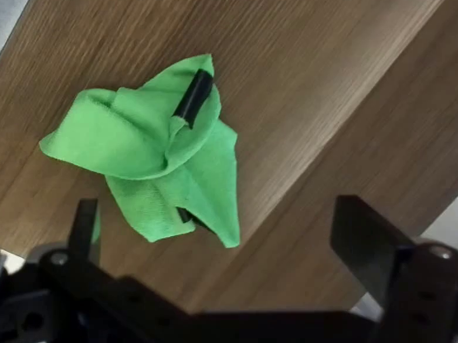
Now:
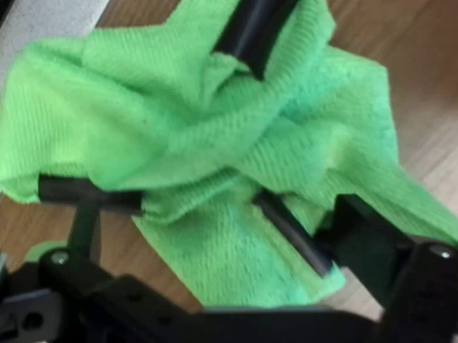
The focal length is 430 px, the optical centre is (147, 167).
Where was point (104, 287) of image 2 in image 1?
on the gripper
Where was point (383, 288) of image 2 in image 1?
on the gripper
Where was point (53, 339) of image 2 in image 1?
on the gripper
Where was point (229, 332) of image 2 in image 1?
on the gripper
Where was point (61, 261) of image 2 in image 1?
on the gripper
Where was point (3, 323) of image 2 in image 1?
on the gripper
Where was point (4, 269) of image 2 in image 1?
on the gripper
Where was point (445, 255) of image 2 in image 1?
on the gripper
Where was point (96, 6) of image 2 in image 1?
out of view
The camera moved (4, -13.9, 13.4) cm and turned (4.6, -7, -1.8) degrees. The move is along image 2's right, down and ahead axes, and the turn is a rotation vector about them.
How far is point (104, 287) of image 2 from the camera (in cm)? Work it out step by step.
In image 1: it moves with the camera, so can't triangulate
Estimated depth ≈ 9.5 cm
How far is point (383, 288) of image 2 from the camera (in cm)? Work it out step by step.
In image 1: it moves with the camera, so can't triangulate
Estimated depth ≈ 12.9 cm
